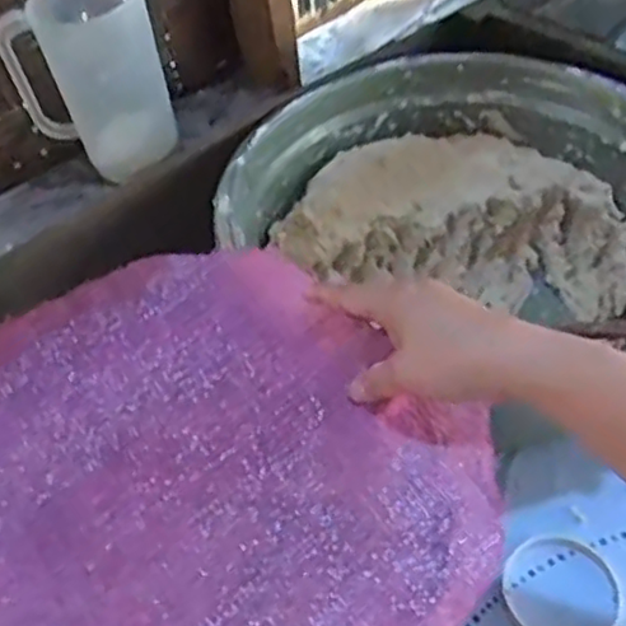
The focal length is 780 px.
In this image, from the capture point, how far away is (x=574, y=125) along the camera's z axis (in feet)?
2.594

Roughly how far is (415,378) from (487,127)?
1.635ft

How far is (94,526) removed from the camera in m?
0.451

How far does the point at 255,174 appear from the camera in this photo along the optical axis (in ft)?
2.393

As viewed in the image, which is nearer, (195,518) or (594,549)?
(195,518)

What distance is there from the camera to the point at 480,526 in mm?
417

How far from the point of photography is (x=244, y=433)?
48.0 centimetres

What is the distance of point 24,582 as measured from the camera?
42.9cm

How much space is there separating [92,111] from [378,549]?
0.577 m

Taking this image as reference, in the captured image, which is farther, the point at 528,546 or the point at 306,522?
the point at 528,546

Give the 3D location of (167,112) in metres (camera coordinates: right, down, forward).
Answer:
(-0.155, -0.212, 0.831)

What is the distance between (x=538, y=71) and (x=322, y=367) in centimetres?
45.2

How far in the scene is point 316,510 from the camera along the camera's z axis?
1.443ft

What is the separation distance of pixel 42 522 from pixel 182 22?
0.628 metres

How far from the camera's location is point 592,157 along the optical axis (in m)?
0.791

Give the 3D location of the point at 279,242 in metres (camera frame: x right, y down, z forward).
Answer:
(-0.033, -0.067, 0.747)

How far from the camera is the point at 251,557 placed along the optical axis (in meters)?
0.426

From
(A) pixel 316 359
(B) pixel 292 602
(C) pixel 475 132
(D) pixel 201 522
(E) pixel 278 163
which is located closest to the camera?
(B) pixel 292 602

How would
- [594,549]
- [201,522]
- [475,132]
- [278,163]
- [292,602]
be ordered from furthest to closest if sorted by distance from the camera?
[475,132]
[278,163]
[594,549]
[201,522]
[292,602]

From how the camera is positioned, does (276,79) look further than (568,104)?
Yes

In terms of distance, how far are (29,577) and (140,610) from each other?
0.070 meters

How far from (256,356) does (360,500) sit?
4.97 inches

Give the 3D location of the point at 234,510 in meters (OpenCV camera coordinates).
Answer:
(-0.046, 0.115, 0.448)
